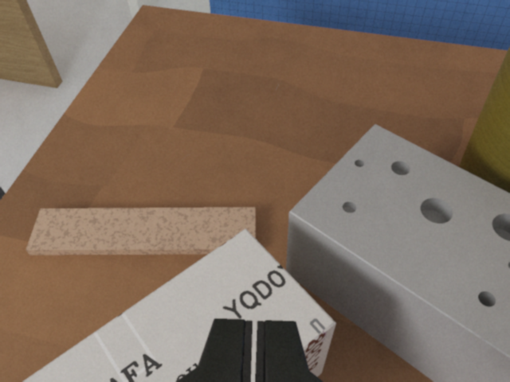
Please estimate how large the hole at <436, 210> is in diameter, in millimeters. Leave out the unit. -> 14
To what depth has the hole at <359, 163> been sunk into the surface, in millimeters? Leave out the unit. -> 4
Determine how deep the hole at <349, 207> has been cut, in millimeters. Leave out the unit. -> 4
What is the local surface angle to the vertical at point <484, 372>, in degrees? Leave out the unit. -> 0
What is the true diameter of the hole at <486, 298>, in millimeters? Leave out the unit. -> 7
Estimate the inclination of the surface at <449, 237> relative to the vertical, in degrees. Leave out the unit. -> 90
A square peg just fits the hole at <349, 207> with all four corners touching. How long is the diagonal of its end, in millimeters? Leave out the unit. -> 6
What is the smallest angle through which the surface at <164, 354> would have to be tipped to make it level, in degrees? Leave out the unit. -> 0
